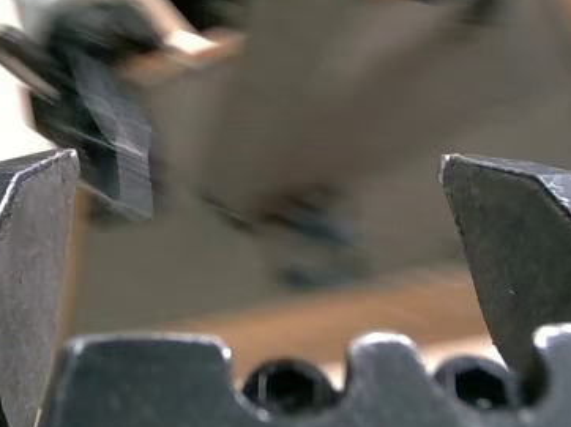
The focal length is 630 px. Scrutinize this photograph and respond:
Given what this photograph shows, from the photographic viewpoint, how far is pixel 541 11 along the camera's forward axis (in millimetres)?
289

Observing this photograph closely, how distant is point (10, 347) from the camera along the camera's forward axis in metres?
0.07

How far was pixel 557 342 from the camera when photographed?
0.06 m

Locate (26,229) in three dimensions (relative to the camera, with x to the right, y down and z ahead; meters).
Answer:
(-0.033, 0.002, 0.076)

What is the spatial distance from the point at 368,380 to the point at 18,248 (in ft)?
0.15

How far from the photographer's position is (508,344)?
92mm

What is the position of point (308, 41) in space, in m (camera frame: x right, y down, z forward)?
(0.008, -0.062, 0.223)

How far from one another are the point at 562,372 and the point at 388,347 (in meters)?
0.01

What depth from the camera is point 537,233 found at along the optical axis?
0.269ft

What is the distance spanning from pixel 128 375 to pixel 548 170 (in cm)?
6.1

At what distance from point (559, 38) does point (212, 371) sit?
276 mm

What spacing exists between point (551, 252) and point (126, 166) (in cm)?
16.9

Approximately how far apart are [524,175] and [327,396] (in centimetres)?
4.6

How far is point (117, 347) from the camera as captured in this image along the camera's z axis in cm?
5.3

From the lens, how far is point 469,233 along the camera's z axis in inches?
4.09

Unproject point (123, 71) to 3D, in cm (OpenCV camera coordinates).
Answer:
(-6.5, -5.7, 24.0)

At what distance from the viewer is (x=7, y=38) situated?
0.23 m

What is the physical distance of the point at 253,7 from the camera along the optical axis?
0.23 meters
